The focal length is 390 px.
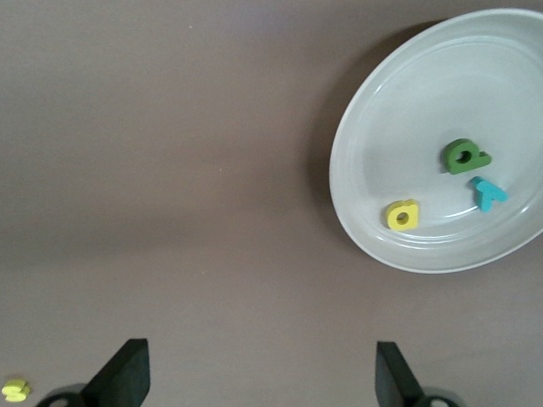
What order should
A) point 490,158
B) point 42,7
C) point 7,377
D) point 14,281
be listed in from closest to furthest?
1. point 42,7
2. point 490,158
3. point 14,281
4. point 7,377

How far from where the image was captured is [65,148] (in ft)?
0.919

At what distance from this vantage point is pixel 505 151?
0.286m

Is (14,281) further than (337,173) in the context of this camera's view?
Yes

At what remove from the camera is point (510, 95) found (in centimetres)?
26.4

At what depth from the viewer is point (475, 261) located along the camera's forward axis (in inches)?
12.42

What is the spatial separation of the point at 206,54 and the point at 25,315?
290 mm

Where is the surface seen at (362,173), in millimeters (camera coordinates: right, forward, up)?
(68, 286, 22)

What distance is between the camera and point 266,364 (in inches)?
15.82

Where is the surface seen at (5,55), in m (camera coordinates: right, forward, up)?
(-0.166, 0.250, 0.093)

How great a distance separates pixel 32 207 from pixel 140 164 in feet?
0.309

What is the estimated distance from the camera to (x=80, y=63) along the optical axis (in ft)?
0.829

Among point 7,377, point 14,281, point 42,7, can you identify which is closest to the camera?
point 42,7

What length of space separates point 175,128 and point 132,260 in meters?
0.125

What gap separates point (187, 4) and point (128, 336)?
29.8cm

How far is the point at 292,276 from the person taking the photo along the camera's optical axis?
34.4cm

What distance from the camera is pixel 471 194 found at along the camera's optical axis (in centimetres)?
30.4

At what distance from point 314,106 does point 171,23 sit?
105mm

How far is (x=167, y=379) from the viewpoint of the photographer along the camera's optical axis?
409 mm

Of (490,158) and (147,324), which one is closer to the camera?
(490,158)

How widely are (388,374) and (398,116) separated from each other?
194 mm

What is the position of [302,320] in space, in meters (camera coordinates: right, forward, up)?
(0.030, 0.372, -0.114)

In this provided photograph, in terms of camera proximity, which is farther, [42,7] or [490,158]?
[490,158]
